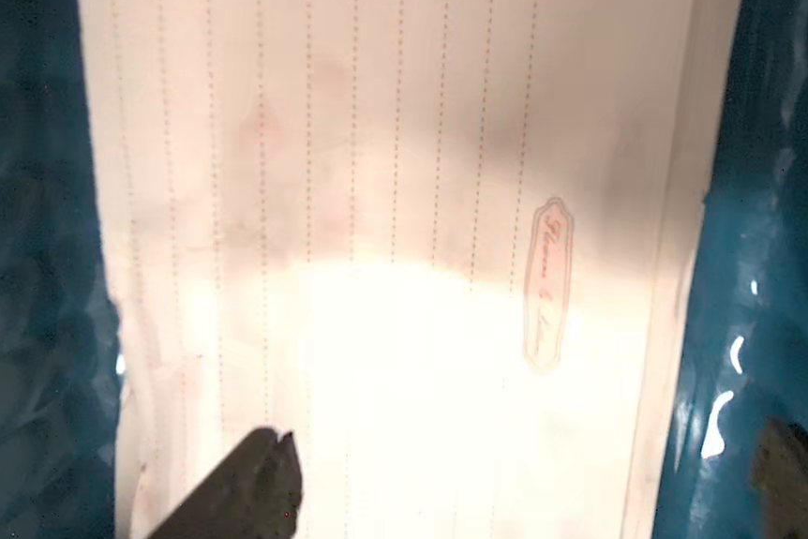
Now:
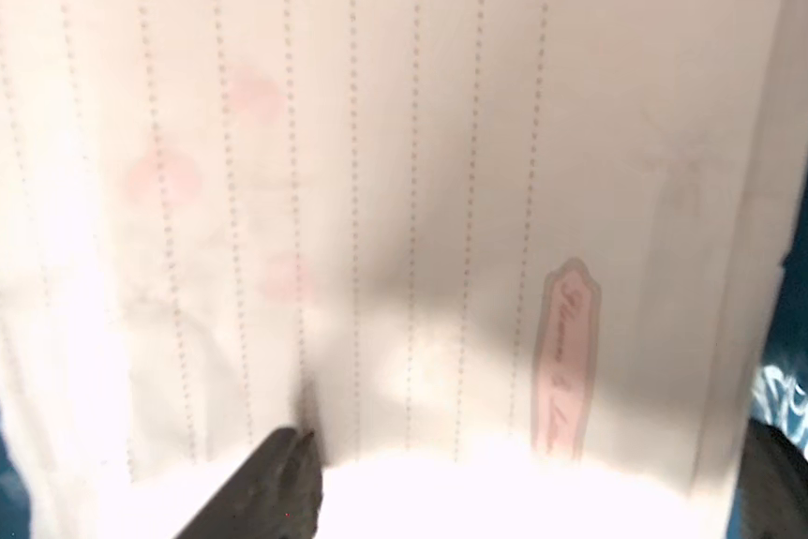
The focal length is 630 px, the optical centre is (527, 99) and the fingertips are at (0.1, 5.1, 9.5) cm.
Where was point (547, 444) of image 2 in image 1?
[534, 337]
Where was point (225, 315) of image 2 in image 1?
[297, 242]
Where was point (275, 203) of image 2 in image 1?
[338, 157]
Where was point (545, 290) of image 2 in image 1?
[533, 221]
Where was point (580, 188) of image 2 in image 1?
[560, 144]
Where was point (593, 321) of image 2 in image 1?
[569, 242]
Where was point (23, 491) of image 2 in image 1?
[127, 387]
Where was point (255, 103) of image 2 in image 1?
[329, 82]
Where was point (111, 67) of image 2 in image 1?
[232, 47]
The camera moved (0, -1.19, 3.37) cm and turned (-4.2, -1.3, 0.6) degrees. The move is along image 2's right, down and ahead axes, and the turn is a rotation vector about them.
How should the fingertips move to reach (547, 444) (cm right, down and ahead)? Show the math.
Match in image 1: (534, 337)
Lens distortion: small
With the camera's turn undone = (534, 337) rotated by (4.2, 1.3, -0.6) degrees = (550, 286)
Parallax in y = 286 - 444 = -158 px
Pixels from centre = 286 - 99 = 187 px
Depth = (focal length · move down - pixels from centre · move ahead) / parallax = (630 · (-1.19) - 187 · 3.37) / (-158) = (-749.7 - 630.19) / (-158) = -1379.89 / (-158) = 8.7 cm
Right of the camera ≈ 0.3 cm
Down from the camera ≈ 4.5 cm
Offset = (right, down, depth) - fingertips = (0.3, 4.5, 8.7) - (0.1, 5.1, 9.5) = (0.2, -0.6, -0.8) cm
If I closed now, would that point be between the fingertips? yes
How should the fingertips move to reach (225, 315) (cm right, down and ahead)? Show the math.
Match in image 1: (297, 242)
Lens distortion: small
With the camera's turn undone = (297, 242) rotated by (4.2, 1.3, -0.6) degrees = (317, 195)
Parallax in y = 195 - 315 = -120 px
Pixels from centre = 195 - 99 = 96 px
Depth = (focal length · move down - pixels from centre · move ahead) / parallax = (630 · (-1.19) - 96 · 3.37) / (-120) = (-749.7 - 323.52) / (-120) = -1073.22 / (-120) = 8.9 cm
Right of the camera ≈ -4.3 cm
Down from the camera ≈ 2.8 cm
Offset = (right, down, depth) - fingertips = (-4.3, 2.8, 8.9) - (0.1, 5.1, 9.5) = (-4.4, -2.3, -0.6) cm
If I closed now, would that point be between the fingertips? no
